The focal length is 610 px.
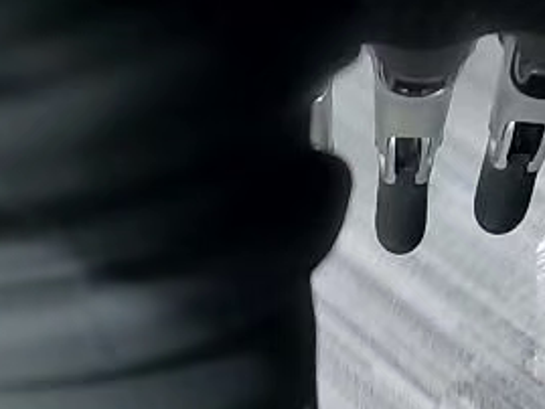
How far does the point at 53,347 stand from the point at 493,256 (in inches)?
22.97

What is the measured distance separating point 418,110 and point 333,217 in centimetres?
7.6

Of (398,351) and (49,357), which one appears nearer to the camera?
(49,357)

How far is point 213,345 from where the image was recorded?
0.065 meters

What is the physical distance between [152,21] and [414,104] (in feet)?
0.259

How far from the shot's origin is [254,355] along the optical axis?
67 mm

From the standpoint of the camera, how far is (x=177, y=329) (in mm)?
64

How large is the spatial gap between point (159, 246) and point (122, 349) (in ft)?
0.038

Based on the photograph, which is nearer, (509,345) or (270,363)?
(270,363)

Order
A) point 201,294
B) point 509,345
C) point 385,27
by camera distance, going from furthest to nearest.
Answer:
point 509,345 > point 385,27 > point 201,294

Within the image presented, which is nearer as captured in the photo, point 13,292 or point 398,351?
point 13,292

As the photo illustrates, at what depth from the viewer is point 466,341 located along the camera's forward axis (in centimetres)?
58.1

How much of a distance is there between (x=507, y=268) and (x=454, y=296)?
59mm

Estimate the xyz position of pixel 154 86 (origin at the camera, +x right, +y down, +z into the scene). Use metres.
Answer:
(-0.011, -0.011, 0.069)

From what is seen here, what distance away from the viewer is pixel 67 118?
2.70 inches

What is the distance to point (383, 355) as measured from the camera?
2.051 feet

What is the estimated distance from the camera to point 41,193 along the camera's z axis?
0.218 ft

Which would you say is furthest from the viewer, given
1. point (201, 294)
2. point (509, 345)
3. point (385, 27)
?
point (509, 345)

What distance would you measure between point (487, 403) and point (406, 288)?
0.485 ft

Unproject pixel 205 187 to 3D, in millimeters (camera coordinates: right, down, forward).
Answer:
(-6, -1, 63)

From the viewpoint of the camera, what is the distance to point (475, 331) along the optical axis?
1.905 ft

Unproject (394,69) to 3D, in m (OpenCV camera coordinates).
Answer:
(0.022, -0.024, 0.118)

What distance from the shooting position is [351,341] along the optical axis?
65.2 centimetres
